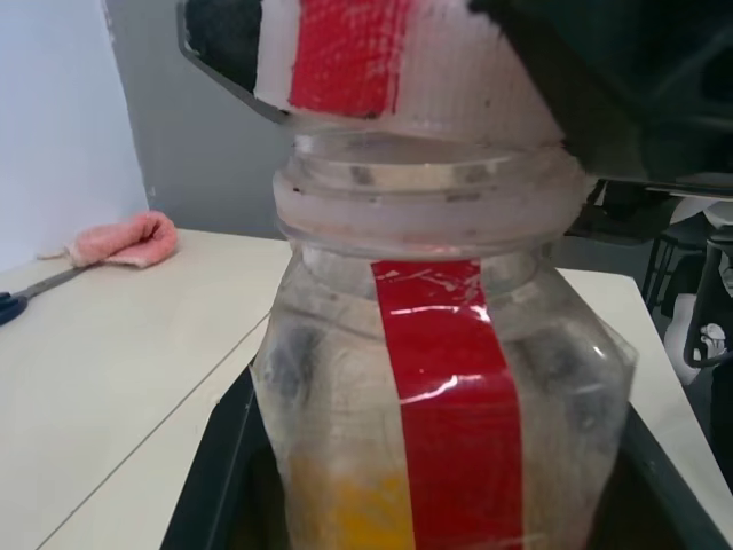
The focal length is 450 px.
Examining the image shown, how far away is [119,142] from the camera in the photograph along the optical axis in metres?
0.70

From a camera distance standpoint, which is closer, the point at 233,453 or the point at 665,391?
the point at 233,453

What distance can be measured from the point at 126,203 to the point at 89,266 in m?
0.18

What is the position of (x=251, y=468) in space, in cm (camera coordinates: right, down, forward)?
(-1.5, 2.5, 5.8)

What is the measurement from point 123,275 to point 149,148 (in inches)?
10.72

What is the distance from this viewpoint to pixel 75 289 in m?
0.53

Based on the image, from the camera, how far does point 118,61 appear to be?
2.236 ft

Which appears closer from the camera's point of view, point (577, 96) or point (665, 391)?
point (577, 96)

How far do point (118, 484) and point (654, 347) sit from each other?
17.24 inches

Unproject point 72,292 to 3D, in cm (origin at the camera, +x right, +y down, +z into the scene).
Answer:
(-34.7, 1.8, 51.9)

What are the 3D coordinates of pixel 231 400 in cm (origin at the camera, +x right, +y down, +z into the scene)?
(-2.1, 1.8, 6.7)

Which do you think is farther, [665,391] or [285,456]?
[665,391]

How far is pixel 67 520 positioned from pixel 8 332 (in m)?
0.27

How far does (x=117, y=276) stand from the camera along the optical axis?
554mm

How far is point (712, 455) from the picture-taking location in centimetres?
29.8

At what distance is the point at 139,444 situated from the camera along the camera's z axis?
312mm

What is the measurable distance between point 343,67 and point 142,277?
567 millimetres

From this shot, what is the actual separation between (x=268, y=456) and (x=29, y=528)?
11.66 inches

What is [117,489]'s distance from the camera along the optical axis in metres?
0.28

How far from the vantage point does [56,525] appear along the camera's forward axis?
0.26m

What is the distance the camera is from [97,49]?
653 mm
